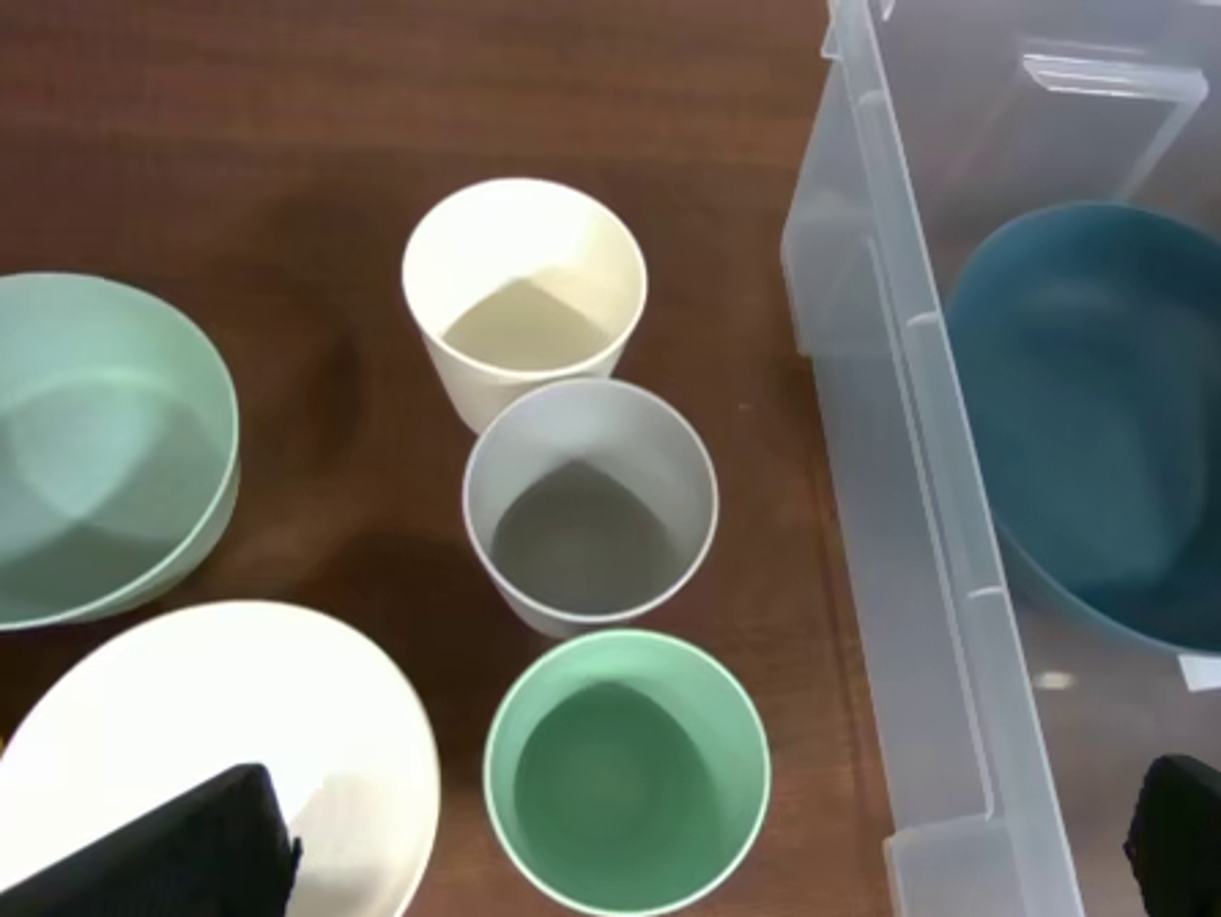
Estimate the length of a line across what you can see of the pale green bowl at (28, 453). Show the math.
Physical size ≈ 11.6 cm
Edge pixels: (39, 275), (39, 625)
Size in pixels = 625 - 275 = 350 px
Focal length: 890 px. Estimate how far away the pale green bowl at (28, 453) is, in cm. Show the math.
Distance = focal length × physical size / size in pixels = 890 × 11.6 / 350 = 29.5 cm
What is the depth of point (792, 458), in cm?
38.1
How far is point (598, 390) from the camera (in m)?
0.28
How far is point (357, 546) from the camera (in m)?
0.33
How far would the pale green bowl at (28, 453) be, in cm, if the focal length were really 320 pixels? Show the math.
Distance = focal length × physical size / size in pixels = 320 × 11.6 / 350 = 10.6 cm
